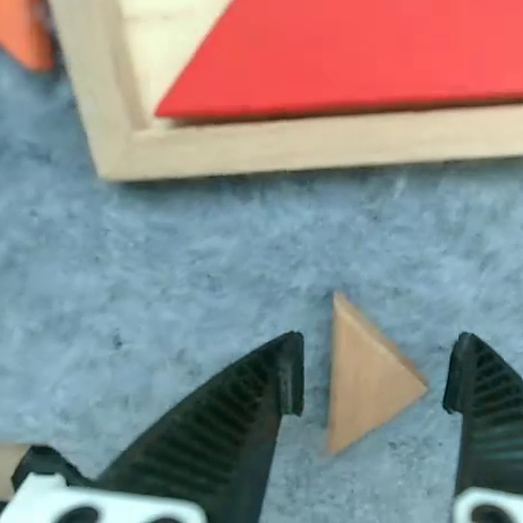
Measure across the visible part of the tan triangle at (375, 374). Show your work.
Actual size ≈ 2.3 cm
Endpoints: (331, 373), (422, 377)
Size in pixels = sqrt((422 - 331)^2 + (377 - 373)^2) = 91 px
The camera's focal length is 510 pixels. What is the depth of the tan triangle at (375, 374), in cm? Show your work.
Depth = focal length * actual size / size in pixels = 510 * 2.3 / 91 = 12.9 cm
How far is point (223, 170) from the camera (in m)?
0.106
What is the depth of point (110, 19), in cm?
9.5
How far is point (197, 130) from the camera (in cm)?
10.3
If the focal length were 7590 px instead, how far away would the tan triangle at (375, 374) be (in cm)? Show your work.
Depth = focal length * actual size / size in pixels = 7590 * 2.3 / 91 = 191.8 cm
